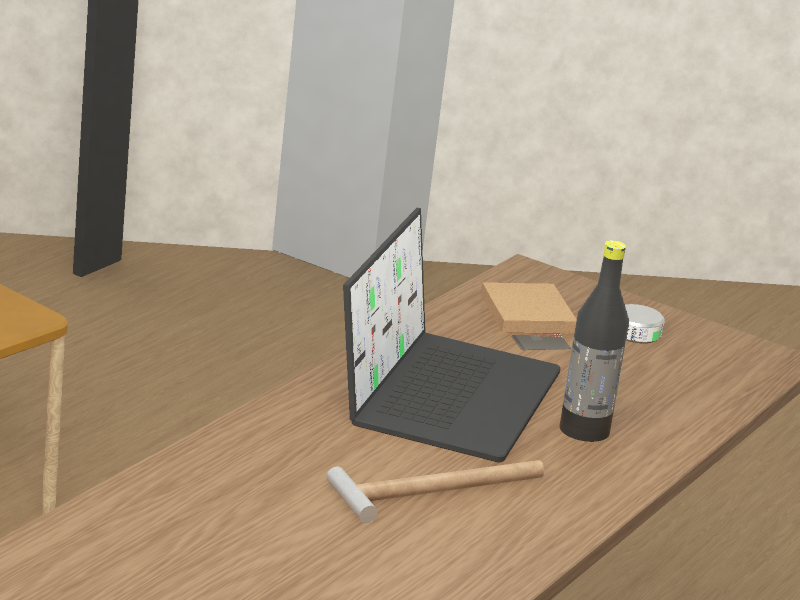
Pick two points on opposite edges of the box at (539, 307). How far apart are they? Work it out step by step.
Real span ≈ 13.4 cm
Edges: (488, 307), (569, 308)
Span in pixels = sqrt((569 - 488)^2 + (308 - 307)^2) = 81 px
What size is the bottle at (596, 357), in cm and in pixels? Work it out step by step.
Real span ≈ 30.8 cm
Edges: (582, 440), (616, 241)
Span in pixels = sqrt((616 - 582)^2 + (440 - 241)^2) = 202 px
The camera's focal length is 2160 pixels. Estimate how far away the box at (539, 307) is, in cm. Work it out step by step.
Depth = focal length * real span / span in pixels = 2160 * 13.4 / 81 = 357.3 cm
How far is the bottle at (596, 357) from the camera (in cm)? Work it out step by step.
Depth = focal length * real span / span in pixels = 2160 * 30.8 / 202 = 329.3 cm
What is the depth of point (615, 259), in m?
3.09
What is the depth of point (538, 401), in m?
3.27
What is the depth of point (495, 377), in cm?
332.4
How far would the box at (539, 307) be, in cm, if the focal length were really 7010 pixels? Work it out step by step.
Depth = focal length * real span / span in pixels = 7010 * 13.4 / 81 = 1159.7 cm
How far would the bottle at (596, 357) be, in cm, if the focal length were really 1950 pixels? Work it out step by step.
Depth = focal length * real span / span in pixels = 1950 * 30.8 / 202 = 297.3 cm
